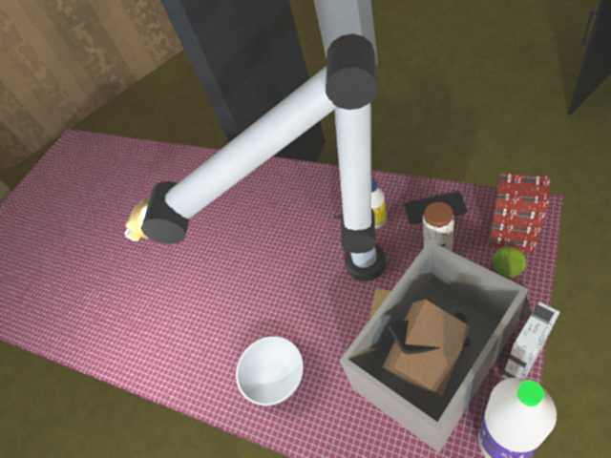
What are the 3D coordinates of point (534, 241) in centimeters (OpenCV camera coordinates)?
(50.1, 2.8, 102.5)

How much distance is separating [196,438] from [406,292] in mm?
1189

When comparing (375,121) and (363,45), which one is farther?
(375,121)

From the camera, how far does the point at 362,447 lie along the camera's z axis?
90.3 centimetres

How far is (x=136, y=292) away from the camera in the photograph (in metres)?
1.243

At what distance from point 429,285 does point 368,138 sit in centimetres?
42.0

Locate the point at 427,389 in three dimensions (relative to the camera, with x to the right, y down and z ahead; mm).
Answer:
(214, 282, 820)

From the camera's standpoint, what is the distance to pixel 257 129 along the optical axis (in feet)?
2.358

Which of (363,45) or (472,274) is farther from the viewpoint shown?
(472,274)

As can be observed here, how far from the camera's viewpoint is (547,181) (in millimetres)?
943

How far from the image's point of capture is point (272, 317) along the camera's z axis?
1.110m

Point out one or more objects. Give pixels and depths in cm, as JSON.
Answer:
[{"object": "box", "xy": [431, 363], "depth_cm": 81.4}, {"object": "phone", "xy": [420, 204], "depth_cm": 119.4}, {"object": "bowl", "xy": [269, 370], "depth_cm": 103.0}, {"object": "jar", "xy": [438, 225], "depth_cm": 99.1}]

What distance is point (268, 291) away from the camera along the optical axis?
1154 mm

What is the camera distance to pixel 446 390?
0.926 m

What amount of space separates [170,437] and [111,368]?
76.8 centimetres

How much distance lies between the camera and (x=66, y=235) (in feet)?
4.693

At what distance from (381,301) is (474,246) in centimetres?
28.3

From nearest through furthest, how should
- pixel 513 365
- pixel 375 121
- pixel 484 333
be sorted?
pixel 513 365, pixel 484 333, pixel 375 121
